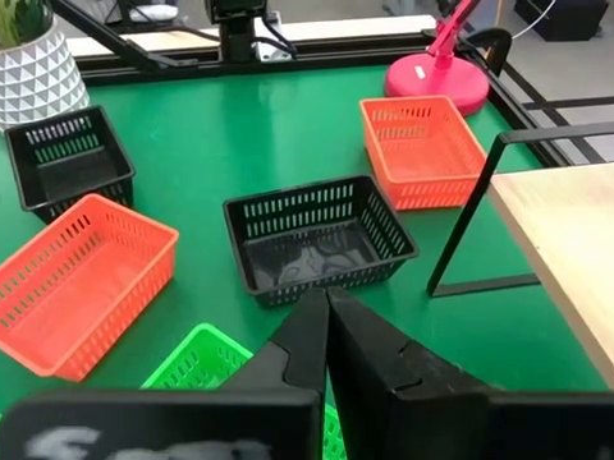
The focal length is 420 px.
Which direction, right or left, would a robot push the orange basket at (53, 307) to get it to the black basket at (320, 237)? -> Right
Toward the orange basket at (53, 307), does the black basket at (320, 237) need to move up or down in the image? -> Down
